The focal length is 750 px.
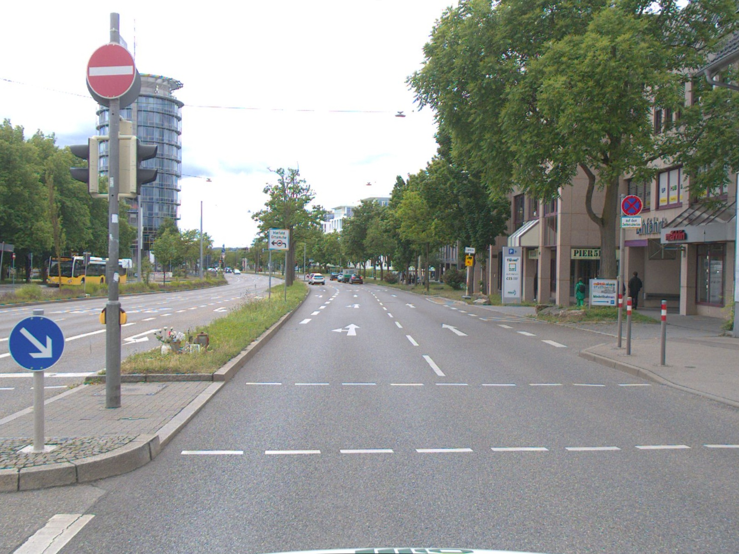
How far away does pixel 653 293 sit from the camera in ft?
123

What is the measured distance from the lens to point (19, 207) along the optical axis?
252ft

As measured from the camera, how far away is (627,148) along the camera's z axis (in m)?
22.9

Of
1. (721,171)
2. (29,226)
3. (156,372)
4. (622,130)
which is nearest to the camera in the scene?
(156,372)

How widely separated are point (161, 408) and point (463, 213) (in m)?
43.0

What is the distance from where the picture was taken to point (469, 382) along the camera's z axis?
437 inches

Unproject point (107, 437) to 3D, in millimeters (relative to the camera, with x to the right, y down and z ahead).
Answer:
(-2134, 1251, 6103)

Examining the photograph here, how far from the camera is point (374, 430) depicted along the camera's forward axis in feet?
24.4

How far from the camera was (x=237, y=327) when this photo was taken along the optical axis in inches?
765

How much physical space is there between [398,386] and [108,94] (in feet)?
17.1

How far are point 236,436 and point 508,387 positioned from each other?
4896mm

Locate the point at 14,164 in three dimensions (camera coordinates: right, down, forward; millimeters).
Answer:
(-34022, -10299, 71598)

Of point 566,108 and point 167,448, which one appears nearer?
point 167,448

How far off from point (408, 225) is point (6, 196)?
3808cm

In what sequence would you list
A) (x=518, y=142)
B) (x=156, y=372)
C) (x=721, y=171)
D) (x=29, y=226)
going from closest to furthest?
(x=156, y=372), (x=721, y=171), (x=518, y=142), (x=29, y=226)

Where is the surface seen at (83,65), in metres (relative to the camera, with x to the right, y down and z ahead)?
(-3.23, -2.28, 8.42)

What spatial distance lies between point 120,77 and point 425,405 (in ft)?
16.6

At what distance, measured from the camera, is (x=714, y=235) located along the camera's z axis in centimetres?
2615

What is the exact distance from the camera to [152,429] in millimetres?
6961

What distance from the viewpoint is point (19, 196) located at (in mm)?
71666

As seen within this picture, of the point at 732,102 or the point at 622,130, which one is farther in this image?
the point at 622,130

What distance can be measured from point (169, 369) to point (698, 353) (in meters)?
9.78

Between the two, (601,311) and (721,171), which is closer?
(721,171)
